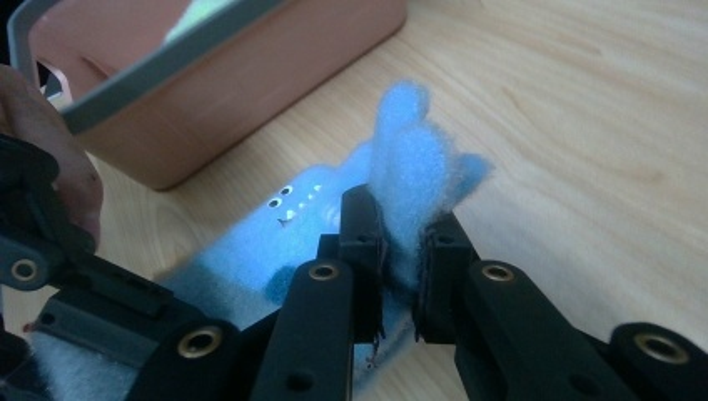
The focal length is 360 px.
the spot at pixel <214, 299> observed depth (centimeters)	11
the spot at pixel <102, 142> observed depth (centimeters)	21
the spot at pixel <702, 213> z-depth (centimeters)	17
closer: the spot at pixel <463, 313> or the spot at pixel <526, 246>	spot at pixel <463, 313>
